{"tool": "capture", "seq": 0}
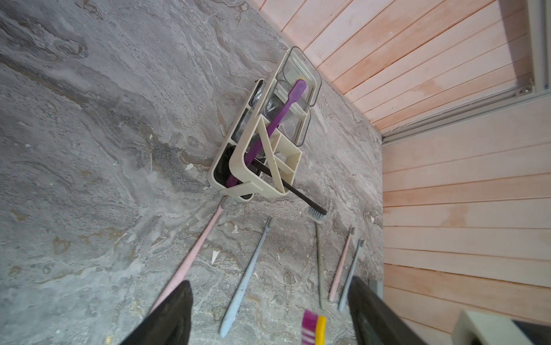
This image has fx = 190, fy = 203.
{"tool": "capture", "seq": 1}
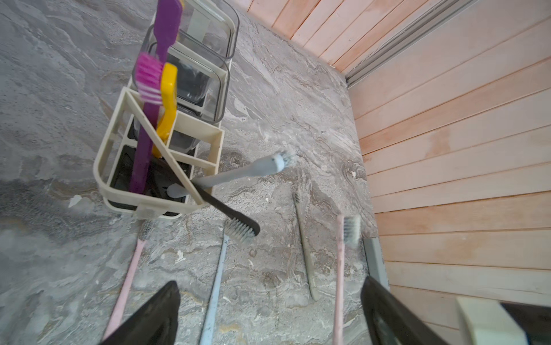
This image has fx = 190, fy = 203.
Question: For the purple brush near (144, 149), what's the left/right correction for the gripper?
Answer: left 0.110 m

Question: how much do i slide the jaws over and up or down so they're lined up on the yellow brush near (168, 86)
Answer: left 0.044 m, up 0.083 m

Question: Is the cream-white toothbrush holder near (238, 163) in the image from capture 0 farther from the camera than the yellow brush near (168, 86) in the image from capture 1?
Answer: yes

